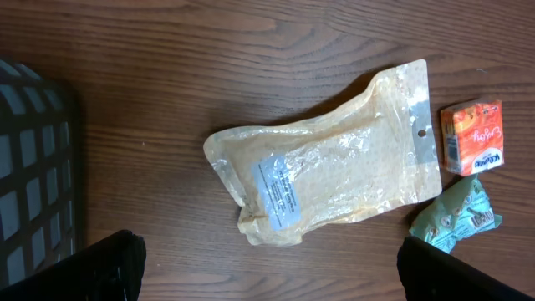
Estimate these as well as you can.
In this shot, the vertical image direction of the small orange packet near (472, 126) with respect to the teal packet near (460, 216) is up.
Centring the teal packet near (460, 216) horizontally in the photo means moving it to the left.
